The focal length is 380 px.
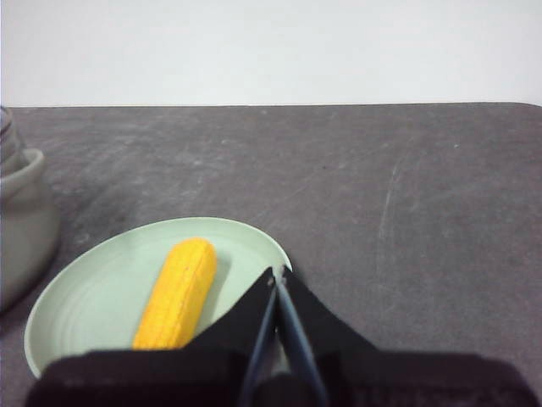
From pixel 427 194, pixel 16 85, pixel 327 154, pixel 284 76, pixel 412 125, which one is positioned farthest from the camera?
pixel 16 85

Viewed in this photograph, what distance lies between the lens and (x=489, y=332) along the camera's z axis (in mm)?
281

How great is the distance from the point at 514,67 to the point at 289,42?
0.411 m

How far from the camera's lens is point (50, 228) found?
34.6 cm

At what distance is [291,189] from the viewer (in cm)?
48.3

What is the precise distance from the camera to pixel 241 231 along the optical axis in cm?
37.3

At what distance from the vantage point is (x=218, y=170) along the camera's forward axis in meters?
0.542

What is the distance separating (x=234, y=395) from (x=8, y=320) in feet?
1.122

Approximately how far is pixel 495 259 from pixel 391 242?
0.091 m

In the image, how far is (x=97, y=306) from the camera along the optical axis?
320mm

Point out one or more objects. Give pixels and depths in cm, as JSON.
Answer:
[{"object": "corn", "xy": [179, 292], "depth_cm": 27.9}, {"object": "plate", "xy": [94, 297], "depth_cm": 32.9}]

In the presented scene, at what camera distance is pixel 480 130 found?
612mm

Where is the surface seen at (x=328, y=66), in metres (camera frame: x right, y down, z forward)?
(0.097, -0.263, 0.741)

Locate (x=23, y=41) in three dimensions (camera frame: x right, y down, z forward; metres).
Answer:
(-0.539, -0.341, 0.807)

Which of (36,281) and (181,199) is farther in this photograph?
(181,199)

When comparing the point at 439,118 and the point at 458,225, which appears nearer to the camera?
the point at 458,225

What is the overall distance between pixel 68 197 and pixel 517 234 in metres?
0.523

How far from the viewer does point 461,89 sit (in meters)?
0.727
